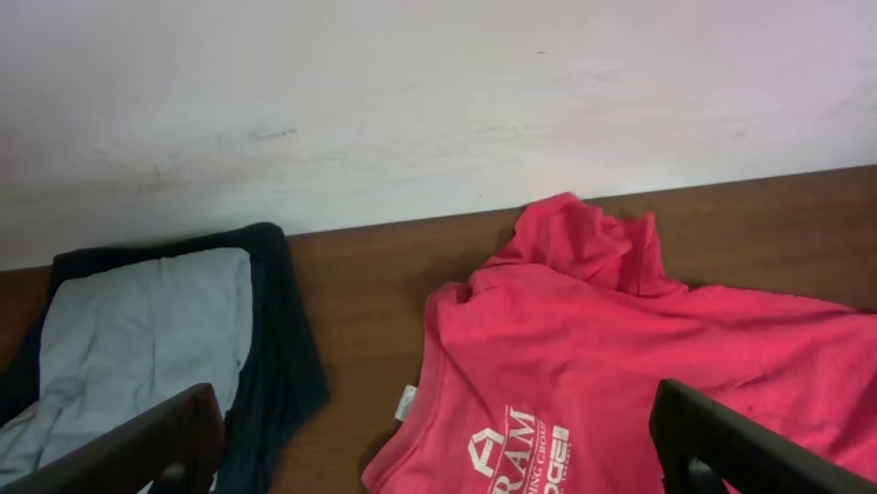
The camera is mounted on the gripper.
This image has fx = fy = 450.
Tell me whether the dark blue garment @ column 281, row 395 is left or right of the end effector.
Left.
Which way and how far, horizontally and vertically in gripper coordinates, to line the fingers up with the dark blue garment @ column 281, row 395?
15.0cm to the left and 24.0cm down.
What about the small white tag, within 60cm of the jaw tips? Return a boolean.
True
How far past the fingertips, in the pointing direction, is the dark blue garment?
24.5cm.
